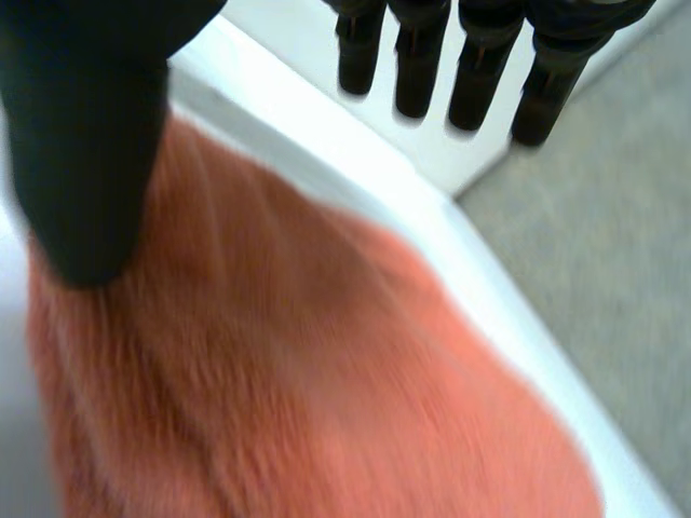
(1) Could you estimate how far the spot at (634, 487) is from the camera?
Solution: About 47.4 cm.
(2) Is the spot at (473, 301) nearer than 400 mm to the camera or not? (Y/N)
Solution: N.
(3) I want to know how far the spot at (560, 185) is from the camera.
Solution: About 73.1 cm.
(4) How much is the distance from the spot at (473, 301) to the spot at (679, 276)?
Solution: About 30.5 cm.
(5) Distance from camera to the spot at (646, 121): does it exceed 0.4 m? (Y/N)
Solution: Y.
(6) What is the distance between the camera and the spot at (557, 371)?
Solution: About 56.0 cm.
